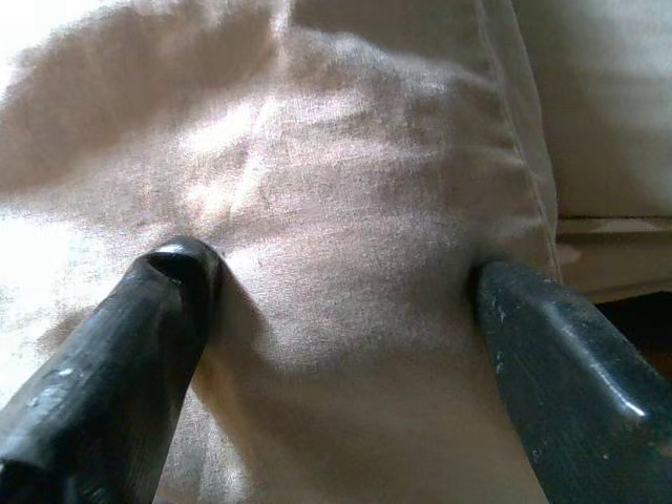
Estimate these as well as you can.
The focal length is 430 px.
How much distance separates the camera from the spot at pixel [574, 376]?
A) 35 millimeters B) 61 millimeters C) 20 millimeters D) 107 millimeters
B) 61 millimeters
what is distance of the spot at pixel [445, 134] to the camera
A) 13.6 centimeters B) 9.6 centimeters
B) 9.6 centimeters
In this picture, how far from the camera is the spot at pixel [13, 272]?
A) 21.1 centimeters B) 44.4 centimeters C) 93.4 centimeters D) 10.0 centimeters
D) 10.0 centimeters
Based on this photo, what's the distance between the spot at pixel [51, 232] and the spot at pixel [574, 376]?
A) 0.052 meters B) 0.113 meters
B) 0.113 meters
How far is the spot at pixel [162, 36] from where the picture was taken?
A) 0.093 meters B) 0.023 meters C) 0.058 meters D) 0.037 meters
A) 0.093 meters
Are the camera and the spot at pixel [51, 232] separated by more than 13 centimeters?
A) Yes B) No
B) No
